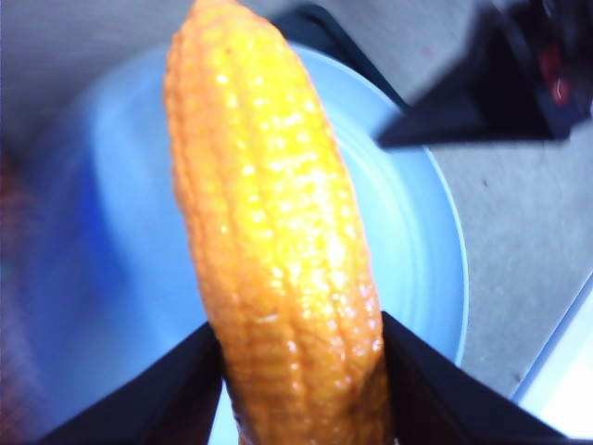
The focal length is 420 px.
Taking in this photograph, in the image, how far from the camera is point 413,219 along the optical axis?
334 mm

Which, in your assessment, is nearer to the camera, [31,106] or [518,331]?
[31,106]

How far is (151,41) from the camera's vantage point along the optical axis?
0.325 meters

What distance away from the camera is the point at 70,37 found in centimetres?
30.8

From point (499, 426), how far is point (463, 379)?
1.5 centimetres

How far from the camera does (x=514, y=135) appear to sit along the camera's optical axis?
196 millimetres

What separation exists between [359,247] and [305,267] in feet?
0.053

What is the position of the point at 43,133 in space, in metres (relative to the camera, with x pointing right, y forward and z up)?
(-0.173, 0.281, 0.059)

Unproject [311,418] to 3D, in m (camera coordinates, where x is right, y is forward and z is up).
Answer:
(0.002, 0.089, -0.041)

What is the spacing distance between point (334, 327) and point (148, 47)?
306 millimetres

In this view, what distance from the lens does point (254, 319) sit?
0.091m

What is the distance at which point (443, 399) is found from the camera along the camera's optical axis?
7.7 cm

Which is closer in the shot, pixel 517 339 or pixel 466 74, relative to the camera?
pixel 466 74

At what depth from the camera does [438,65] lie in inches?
15.79

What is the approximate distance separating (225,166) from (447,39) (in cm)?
39.5

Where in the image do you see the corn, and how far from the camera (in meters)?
[274,232], 0.090 meters

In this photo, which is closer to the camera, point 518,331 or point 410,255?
point 410,255

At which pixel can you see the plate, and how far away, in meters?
(408, 269), 0.320 meters

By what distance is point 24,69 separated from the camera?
0.957ft
